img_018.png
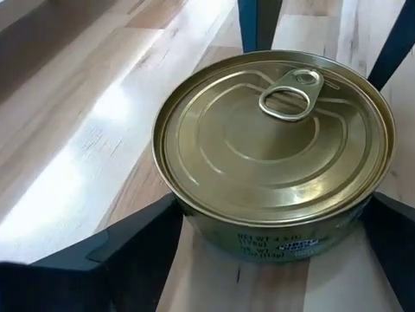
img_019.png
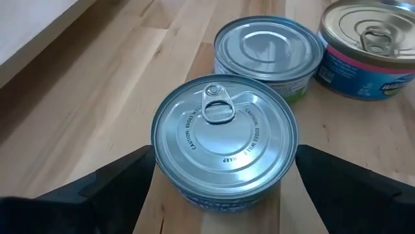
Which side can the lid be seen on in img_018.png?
right

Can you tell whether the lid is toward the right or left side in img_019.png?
right

